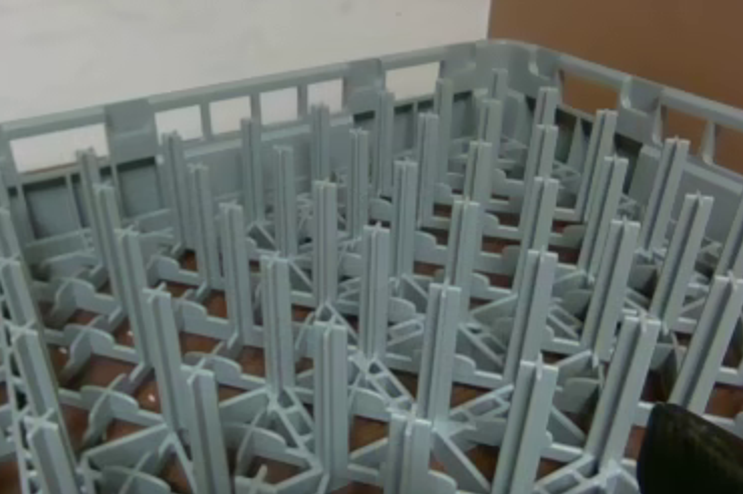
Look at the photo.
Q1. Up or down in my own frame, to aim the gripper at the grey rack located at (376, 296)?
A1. down

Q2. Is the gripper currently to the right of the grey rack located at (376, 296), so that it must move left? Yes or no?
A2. no

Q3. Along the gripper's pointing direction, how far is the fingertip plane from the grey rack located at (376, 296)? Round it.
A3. 0.21m

